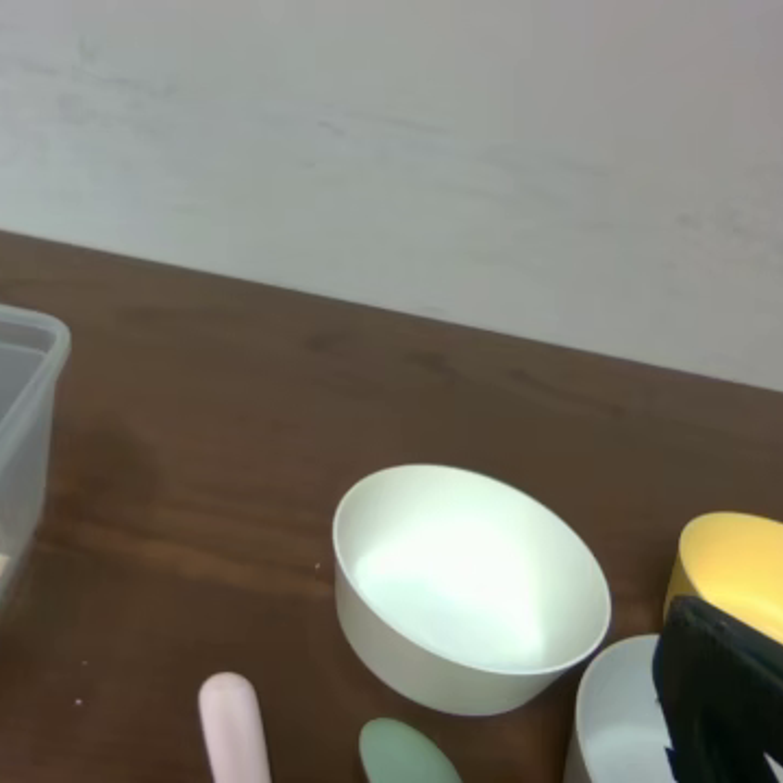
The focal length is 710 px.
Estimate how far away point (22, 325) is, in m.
0.293
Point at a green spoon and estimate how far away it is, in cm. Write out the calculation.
Pixel: (409, 749)
Edge pixels: (359, 750), (438, 750)
Size in the image = 438 - 359 = 79 px
Real size ≈ 3.0 cm
Distance from the camera = focal length × real size / size in the image = 710 × 3.0 / 79 = 27.0 cm
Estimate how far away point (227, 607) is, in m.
0.311
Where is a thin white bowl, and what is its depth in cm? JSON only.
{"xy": [473, 594], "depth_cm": 34.1}
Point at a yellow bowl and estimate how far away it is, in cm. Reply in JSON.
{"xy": [766, 573], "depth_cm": 36.7}
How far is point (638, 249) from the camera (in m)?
0.575
